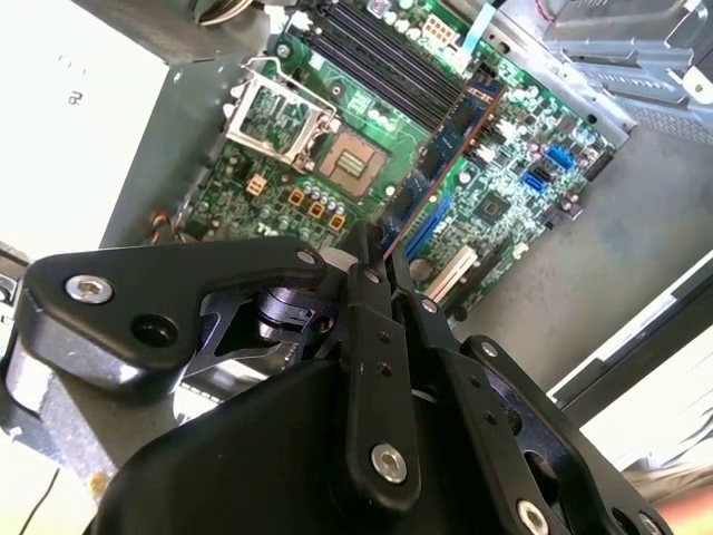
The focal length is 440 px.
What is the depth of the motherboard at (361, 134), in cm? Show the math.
Real size ≈ 26.1 cm
Endpoints: (231, 94), (579, 201)
Size in pixels = √((579 - 231)² + (201 - 94)²) = 364 px
Depth = focal length × real size / size in pixels = 440 × 26.1 / 364 = 31.5 cm
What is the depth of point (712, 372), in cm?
63.3
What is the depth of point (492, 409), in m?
0.08
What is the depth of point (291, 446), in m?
0.07
